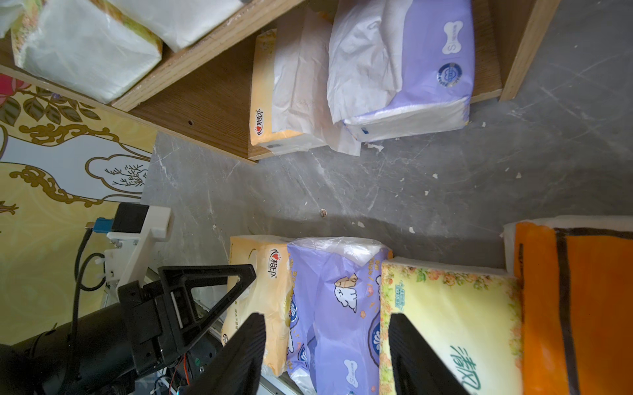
What about the pale yellow tissue pack at (460, 303), within 0.07 m of the jaw tips? Answer yes or no.
no

Depth estimate for the lavender tissue pack at (335, 303), please. In m, please. Digits only.
0.199

how much left or right till im lined up with the lavender tissue pack at (335, 303)
In m, please. Digits only. Use signs: + is right.
0.009

